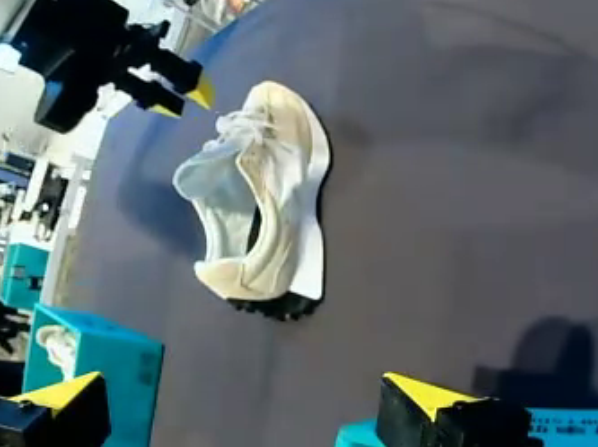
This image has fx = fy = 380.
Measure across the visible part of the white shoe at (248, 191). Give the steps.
Physical span ≈ 14.8 cm
Endpoints: (176, 187), (316, 195)
Apparent span = sqrt((316 - 176)^2 + (195 - 187)^2) = 140 px
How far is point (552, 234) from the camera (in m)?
0.22
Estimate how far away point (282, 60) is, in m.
0.54
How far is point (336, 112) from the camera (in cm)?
42.8
